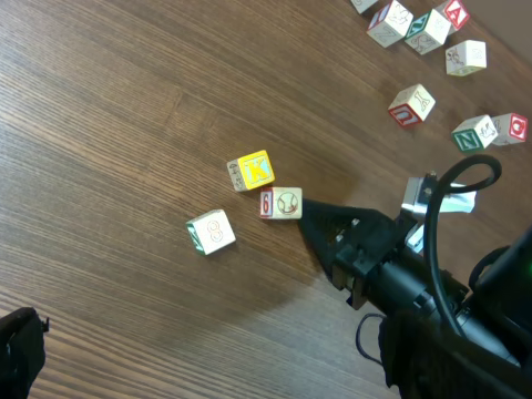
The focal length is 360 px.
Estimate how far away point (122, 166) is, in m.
0.316
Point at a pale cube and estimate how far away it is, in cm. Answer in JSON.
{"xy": [212, 234], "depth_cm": 30.6}
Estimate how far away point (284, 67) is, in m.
0.369
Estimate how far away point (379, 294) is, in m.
0.281
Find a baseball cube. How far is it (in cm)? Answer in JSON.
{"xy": [411, 105], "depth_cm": 38.1}
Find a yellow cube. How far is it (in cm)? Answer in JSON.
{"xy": [252, 173], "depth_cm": 32.0}
